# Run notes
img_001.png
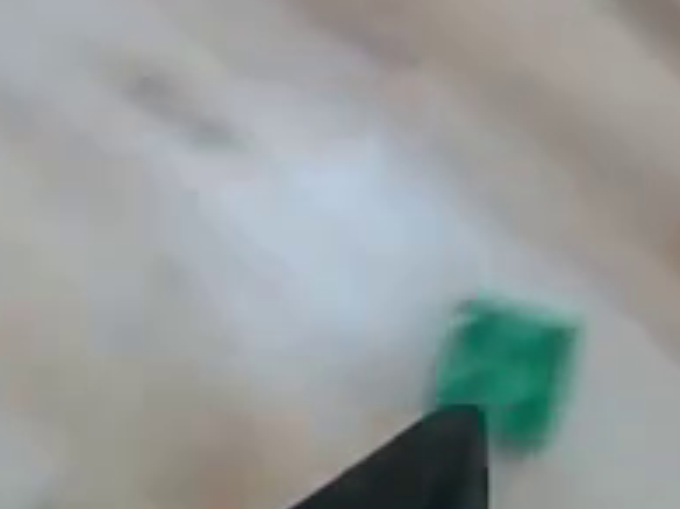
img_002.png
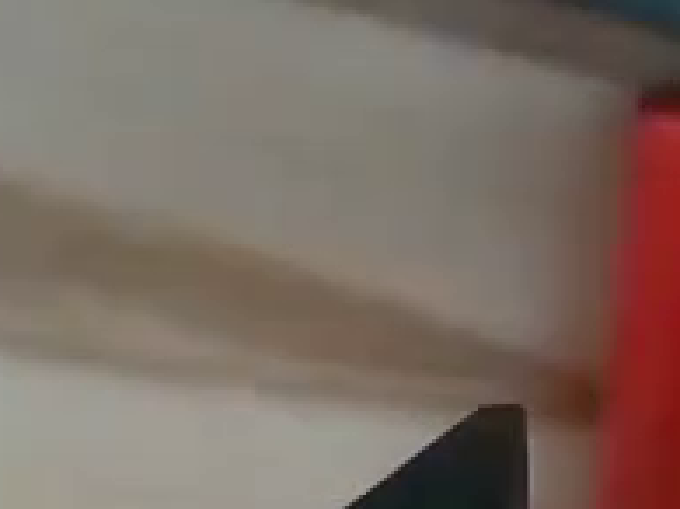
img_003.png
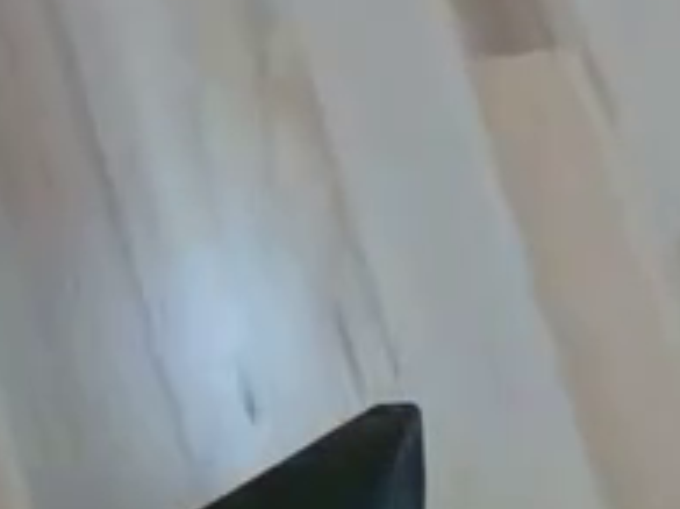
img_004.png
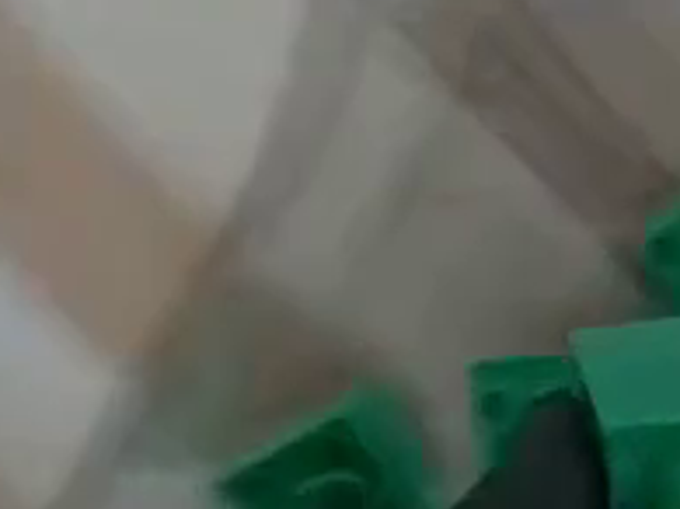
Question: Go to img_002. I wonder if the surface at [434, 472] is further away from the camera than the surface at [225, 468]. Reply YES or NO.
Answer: NO

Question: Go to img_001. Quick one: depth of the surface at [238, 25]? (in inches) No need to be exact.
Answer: It's roughly 12 inches from the lens.

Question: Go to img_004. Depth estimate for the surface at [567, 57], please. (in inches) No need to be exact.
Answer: 8 inches, roughly.

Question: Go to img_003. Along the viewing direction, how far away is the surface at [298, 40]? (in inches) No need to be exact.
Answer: 12 inches.

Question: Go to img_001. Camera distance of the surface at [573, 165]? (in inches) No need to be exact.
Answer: 12 inches, roughly.

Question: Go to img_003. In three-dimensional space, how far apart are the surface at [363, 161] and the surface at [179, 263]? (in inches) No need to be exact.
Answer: approx 2 inches

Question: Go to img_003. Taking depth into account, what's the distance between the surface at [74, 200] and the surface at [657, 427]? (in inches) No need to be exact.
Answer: Close to 6 inches.

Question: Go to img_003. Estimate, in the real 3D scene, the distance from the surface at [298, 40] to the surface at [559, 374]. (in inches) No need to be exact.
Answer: That's roughly 4 inches.

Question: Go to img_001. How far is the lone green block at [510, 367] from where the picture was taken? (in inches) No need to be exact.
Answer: About 11 inches from the camera.

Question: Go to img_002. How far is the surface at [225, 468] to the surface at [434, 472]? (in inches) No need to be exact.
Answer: 2 inches or so.

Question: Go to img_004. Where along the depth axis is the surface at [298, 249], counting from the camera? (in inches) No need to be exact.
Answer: 9 inches or so.

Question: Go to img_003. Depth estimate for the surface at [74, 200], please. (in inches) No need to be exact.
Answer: It's about 11 inches away.

